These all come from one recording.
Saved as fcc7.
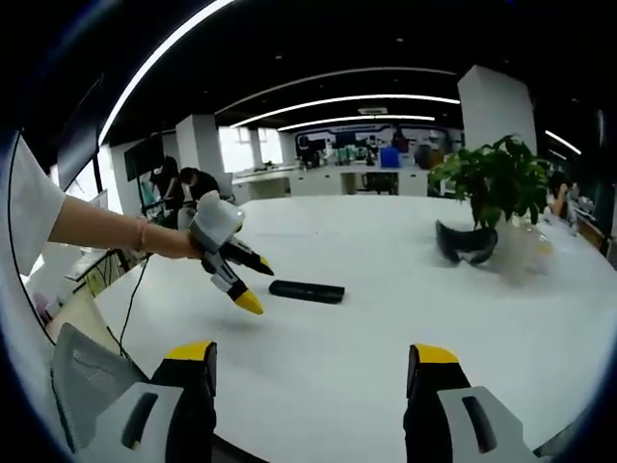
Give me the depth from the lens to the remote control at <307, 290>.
38.4 cm

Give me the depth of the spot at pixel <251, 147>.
401.2 cm

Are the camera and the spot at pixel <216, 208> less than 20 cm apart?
nope

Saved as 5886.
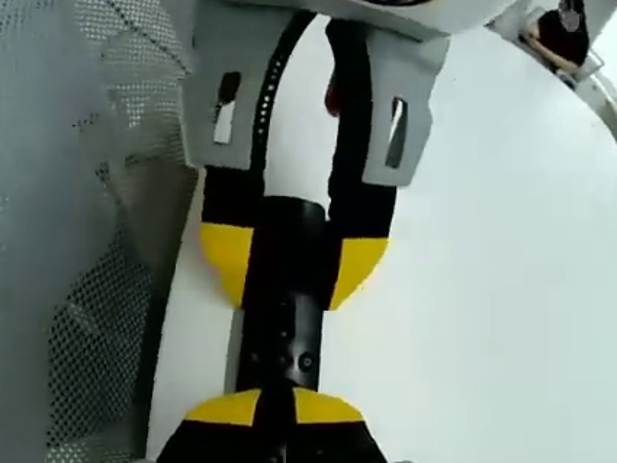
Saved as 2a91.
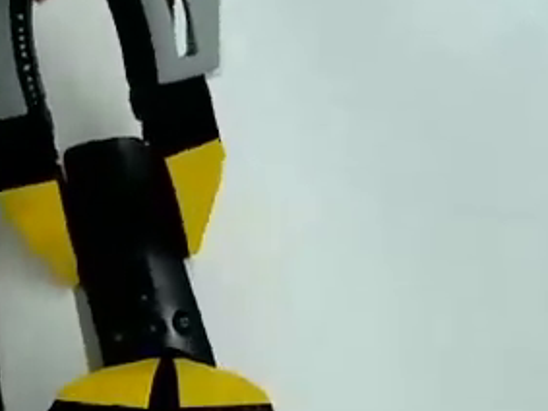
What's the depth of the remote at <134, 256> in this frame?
15.1 cm

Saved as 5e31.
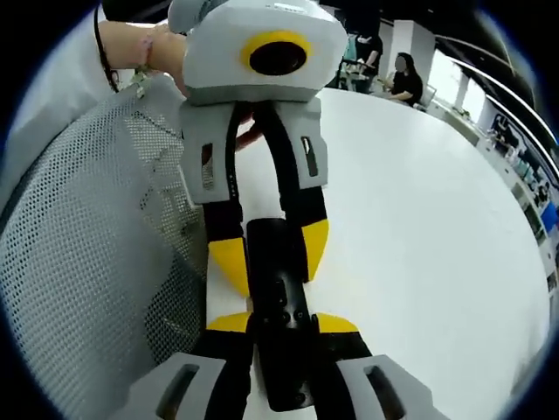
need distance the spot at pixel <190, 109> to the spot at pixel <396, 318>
22.2 cm

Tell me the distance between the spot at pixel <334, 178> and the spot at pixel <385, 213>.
8.0 cm

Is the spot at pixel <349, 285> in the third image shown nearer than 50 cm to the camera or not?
yep

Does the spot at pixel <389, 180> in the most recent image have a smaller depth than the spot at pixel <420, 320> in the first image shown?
yep

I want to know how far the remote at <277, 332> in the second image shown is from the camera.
14.1 cm

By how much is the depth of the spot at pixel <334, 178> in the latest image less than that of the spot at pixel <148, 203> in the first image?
130.8 cm

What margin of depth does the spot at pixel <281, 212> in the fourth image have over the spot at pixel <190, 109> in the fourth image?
10.5 cm

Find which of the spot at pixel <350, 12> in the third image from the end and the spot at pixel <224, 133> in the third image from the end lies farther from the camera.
the spot at pixel <224, 133> in the third image from the end

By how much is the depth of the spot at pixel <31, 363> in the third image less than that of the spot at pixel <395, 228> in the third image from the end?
6.9 cm

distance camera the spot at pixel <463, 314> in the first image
26.6 cm

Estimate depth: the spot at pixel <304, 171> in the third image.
20.8 cm

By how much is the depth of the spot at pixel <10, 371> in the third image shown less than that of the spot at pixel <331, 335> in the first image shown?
16.9 cm

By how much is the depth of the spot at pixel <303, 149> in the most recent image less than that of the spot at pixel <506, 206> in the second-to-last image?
12.2 cm

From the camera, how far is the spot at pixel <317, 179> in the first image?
239.3 cm

